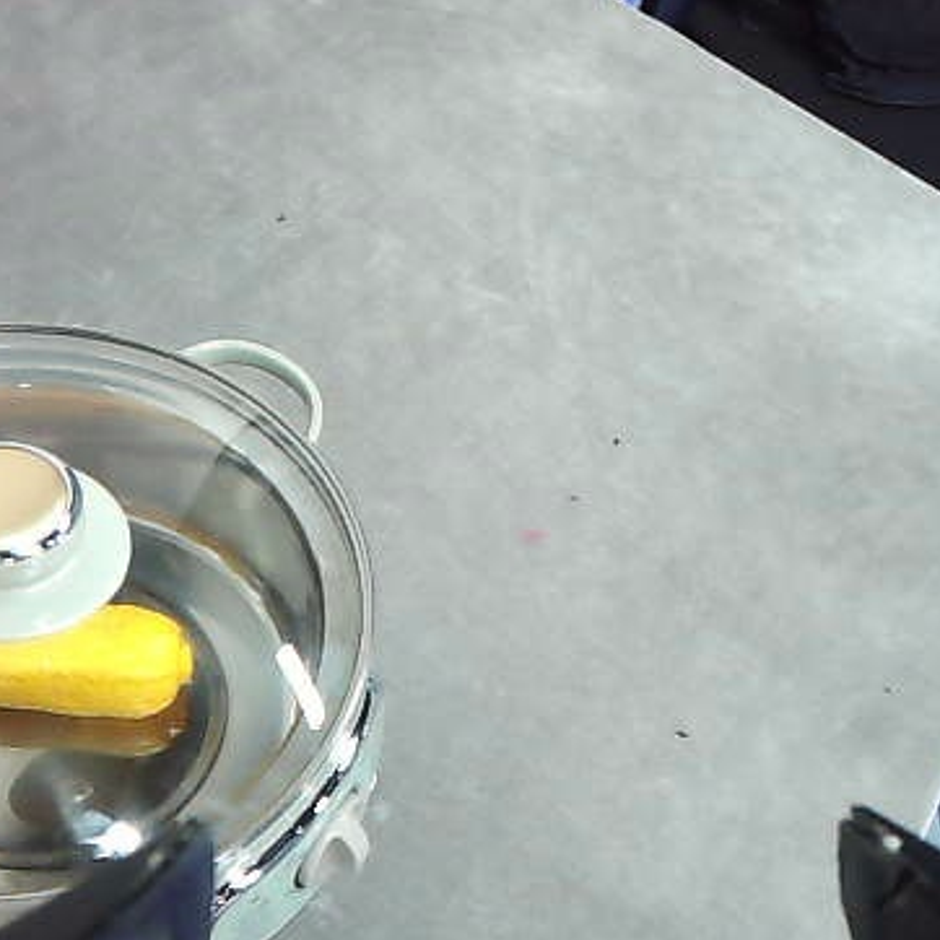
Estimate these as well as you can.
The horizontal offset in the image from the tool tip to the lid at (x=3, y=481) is 6.3 inches left.
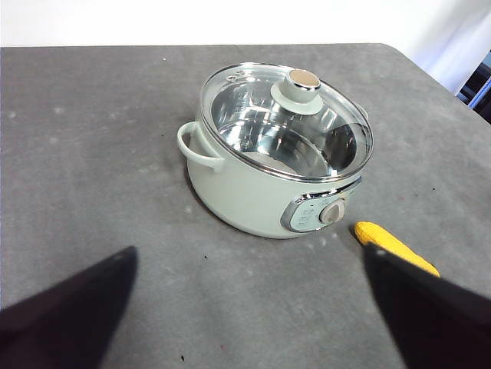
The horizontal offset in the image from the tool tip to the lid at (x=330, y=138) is 4.8 inches right.
